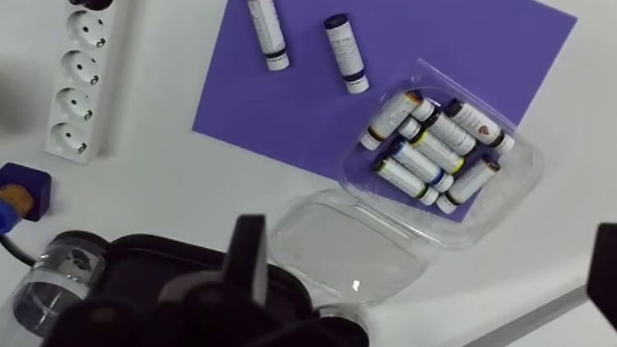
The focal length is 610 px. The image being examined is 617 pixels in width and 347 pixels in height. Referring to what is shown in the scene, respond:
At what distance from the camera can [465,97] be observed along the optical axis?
630 mm

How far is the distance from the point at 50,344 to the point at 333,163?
588 mm

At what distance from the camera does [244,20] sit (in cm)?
60.9

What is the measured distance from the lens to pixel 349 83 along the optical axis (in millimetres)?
612

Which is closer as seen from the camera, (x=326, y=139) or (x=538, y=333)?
(x=326, y=139)

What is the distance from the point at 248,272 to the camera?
12.7 cm

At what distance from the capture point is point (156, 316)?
11.7 centimetres

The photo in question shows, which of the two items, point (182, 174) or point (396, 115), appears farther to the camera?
point (182, 174)

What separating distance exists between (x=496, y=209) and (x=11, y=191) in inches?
21.63

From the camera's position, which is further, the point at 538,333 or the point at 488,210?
the point at 538,333

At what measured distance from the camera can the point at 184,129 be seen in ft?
2.220

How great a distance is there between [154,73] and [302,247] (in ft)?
0.884

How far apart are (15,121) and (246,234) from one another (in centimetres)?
63.1

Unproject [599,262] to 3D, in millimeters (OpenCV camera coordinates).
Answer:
(76, 23, 157)

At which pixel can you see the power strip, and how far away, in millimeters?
[87,33], 605 millimeters

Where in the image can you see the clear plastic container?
[523,176]

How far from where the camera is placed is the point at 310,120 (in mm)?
659

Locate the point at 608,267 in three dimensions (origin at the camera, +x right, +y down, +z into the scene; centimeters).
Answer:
(7.5, 2.4, 15.1)

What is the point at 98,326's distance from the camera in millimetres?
103
